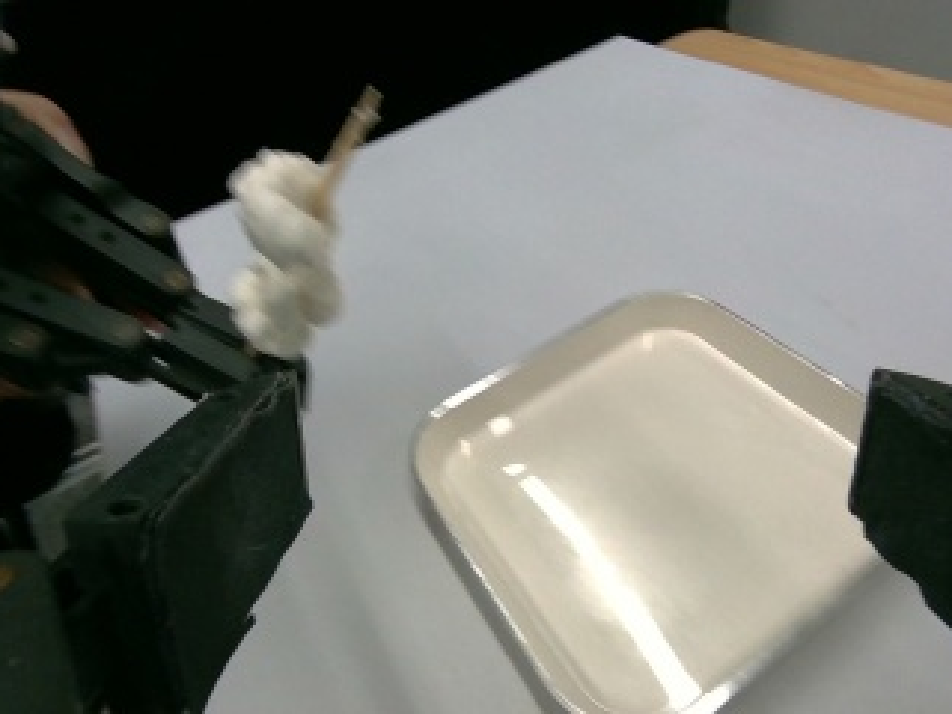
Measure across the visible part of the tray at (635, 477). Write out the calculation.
Real size ≈ 14.9 cm
Opposite edges: (499, 606), (849, 387)
Size in the image = sqrt((849 - 499)^2 + (606 - 387)^2) = 413 px
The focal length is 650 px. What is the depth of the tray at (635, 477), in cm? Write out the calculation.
Distance from the camera = focal length * real size / size in the image = 650 * 14.9 / 413 = 23.5 cm
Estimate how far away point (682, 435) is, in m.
0.257
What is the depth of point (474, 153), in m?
0.487
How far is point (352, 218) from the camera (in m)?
0.447
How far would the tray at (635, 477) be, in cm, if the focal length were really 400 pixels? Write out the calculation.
Distance from the camera = focal length * real size / size in the image = 400 * 14.9 / 413 = 14.4 cm
